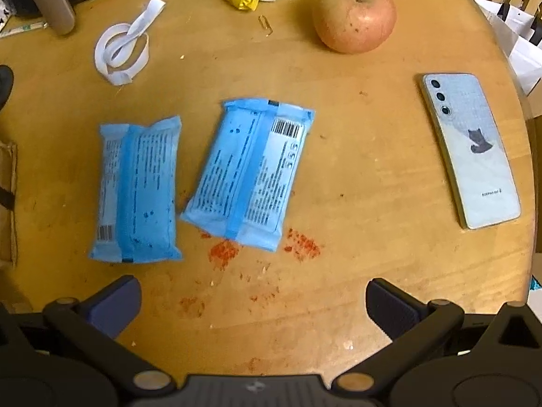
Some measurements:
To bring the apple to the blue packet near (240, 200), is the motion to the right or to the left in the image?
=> left
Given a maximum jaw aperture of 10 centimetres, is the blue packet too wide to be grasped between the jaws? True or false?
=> false
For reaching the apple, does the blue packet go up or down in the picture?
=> up
